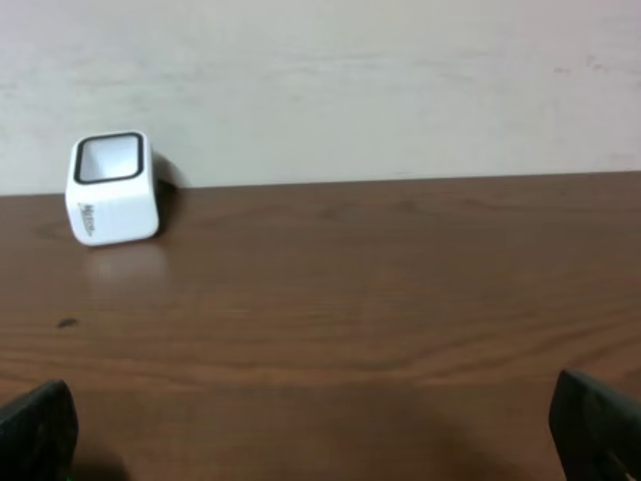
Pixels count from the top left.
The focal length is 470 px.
### Along the viewing direction, how far away is the spot at (351, 75)?
53.8 cm.

### Do you think the spot at (181, 337) or the spot at (587, 91) is closer to the camera?
The spot at (181, 337).

### Report the depth value at the spot at (429, 37).
51.9 cm.

